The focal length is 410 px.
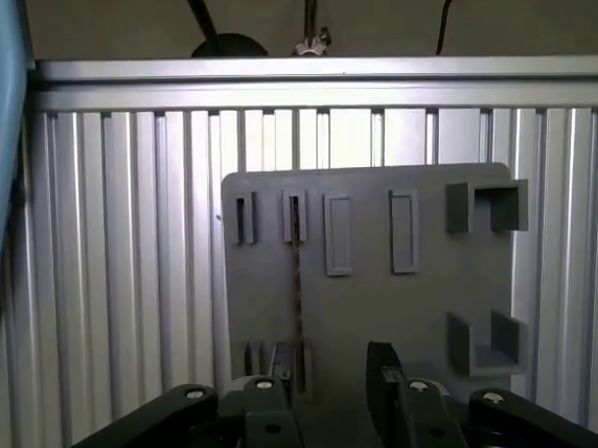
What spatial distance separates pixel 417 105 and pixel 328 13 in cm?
91.4

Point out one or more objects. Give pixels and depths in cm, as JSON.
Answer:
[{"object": "grey fixture plate", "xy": [373, 298], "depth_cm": 29.8}]

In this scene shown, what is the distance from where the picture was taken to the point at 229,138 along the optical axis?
30.1 centimetres

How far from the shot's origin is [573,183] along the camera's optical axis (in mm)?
304

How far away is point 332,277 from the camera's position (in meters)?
0.30

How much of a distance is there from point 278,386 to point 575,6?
4.502 feet

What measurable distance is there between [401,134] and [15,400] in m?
0.36

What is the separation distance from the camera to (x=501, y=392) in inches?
4.43

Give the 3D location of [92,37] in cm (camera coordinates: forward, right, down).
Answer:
(108.8, -54.6, -49.5)

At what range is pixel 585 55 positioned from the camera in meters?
0.30

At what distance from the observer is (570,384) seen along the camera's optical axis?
0.31m

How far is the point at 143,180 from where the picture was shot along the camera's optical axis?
0.30 metres

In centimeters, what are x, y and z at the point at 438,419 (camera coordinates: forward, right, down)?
(9.3, 3.2, 4.5)

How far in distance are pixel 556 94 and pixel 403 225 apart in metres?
0.15

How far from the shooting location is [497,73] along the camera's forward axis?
0.30m
